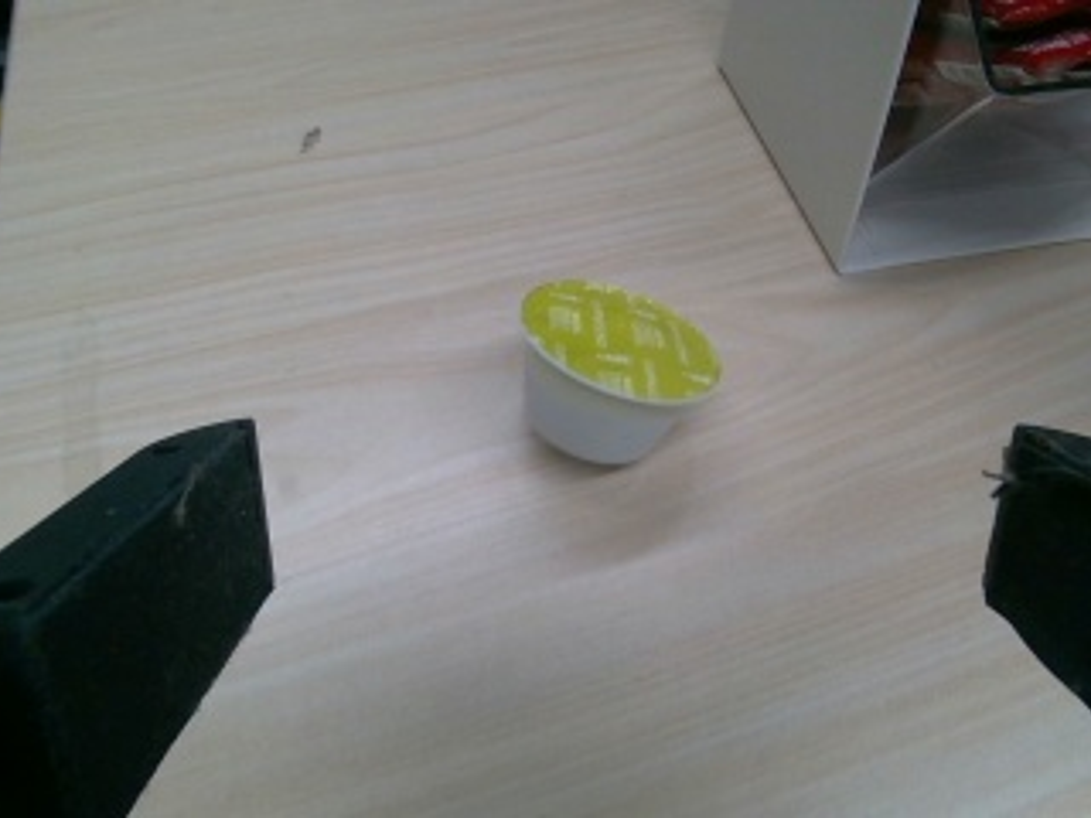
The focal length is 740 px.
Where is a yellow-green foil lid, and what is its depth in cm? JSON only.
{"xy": [615, 339], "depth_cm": 19.5}
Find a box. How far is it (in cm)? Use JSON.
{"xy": [939, 165], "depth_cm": 28.0}
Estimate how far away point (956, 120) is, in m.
0.197
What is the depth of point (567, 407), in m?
0.189
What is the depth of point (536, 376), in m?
0.191
